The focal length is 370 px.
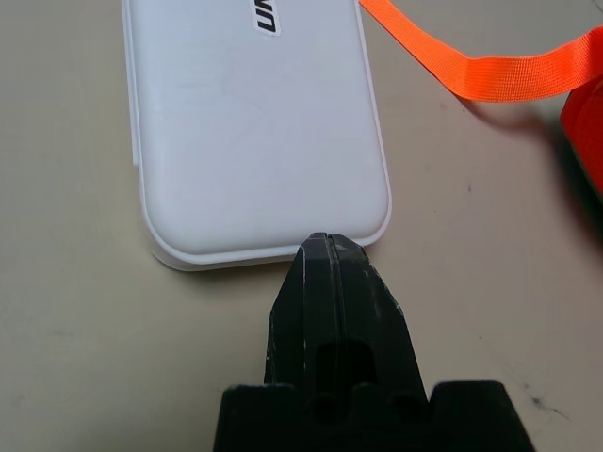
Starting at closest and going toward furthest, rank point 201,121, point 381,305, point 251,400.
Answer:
1. point 251,400
2. point 381,305
3. point 201,121

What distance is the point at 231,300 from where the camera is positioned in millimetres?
129

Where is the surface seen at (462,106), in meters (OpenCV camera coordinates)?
(0.102, -0.073, 0.226)

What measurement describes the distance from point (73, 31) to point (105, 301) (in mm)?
116

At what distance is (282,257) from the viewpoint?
126 millimetres

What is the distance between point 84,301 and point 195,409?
0.05 m

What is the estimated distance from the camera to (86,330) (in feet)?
0.36

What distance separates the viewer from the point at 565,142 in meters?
0.25

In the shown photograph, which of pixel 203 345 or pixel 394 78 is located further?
pixel 394 78

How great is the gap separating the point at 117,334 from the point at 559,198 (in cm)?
24.4

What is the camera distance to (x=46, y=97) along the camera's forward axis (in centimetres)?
13.6

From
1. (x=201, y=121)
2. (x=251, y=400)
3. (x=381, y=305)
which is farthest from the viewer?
(x=201, y=121)

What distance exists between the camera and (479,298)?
0.17m

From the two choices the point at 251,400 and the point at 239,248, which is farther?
the point at 239,248

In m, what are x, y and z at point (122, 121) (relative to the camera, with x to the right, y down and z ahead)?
(-0.067, -0.040, 0.143)

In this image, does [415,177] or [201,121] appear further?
[415,177]

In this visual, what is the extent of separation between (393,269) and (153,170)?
0.10 m

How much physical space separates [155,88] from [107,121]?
0.03 m

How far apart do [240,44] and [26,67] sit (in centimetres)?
8.2

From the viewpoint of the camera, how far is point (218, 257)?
0.12m

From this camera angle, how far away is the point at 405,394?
65 mm

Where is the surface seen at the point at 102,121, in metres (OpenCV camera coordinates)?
(-0.073, -0.039, 0.140)

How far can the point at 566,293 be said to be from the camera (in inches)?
7.40
